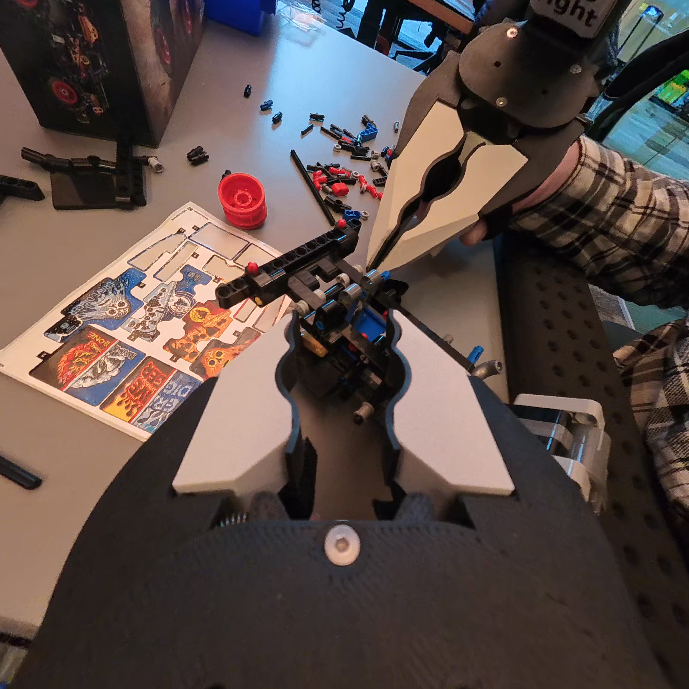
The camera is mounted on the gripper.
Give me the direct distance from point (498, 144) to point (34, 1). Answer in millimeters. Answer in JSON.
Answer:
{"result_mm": 264}
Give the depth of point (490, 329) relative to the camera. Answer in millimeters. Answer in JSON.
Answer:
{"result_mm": 243}
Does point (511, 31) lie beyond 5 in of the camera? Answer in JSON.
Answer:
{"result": true}
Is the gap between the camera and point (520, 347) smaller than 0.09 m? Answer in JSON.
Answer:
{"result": false}
